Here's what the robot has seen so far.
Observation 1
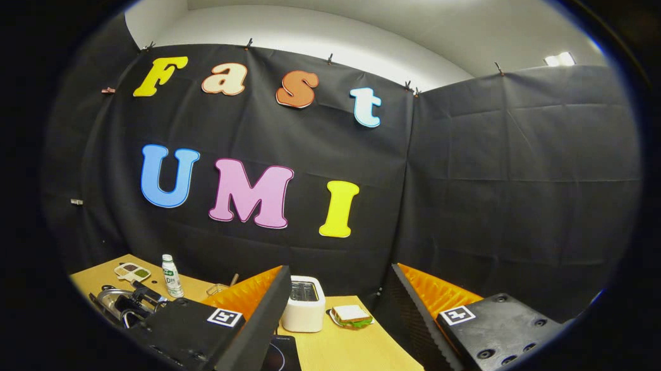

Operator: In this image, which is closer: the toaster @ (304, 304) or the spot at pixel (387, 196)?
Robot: toaster @ (304, 304)
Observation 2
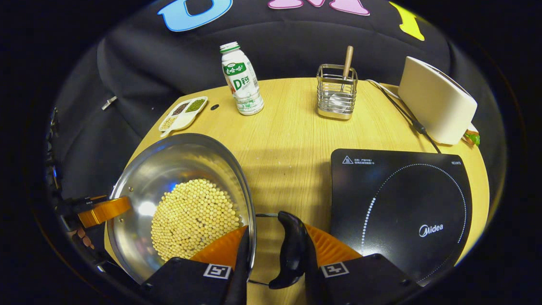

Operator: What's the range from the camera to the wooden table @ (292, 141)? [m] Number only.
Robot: 0.285
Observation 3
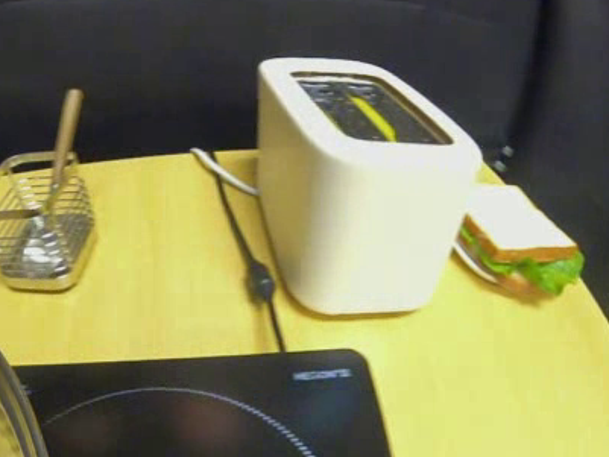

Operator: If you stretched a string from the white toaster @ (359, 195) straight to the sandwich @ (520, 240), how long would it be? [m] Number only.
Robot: 0.204
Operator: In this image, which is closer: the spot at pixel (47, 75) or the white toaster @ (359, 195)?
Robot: white toaster @ (359, 195)
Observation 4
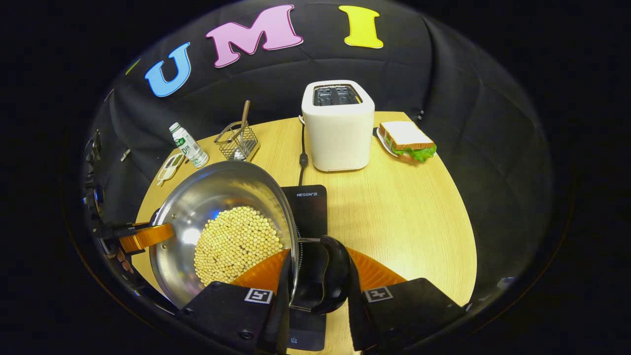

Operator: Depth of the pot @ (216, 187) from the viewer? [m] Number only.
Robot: 0.207
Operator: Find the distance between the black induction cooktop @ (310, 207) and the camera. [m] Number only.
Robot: 0.241
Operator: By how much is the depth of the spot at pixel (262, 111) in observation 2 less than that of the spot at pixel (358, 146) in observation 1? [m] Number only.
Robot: 0.664
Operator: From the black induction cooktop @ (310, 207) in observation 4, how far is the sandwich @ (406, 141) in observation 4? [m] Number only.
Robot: 0.253
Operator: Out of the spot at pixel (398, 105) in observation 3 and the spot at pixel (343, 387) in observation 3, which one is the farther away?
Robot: spot at pixel (398, 105) in observation 3
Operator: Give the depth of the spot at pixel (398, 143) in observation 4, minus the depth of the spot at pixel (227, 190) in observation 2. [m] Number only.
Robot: 0.102
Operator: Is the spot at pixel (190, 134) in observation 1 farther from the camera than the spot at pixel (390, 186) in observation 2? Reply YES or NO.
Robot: YES
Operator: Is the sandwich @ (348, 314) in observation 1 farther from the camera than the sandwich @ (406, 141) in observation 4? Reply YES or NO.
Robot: YES
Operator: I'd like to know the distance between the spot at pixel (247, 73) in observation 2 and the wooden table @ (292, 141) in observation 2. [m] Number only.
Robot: 0.182
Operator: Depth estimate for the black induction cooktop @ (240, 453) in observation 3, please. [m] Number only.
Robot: 0.232
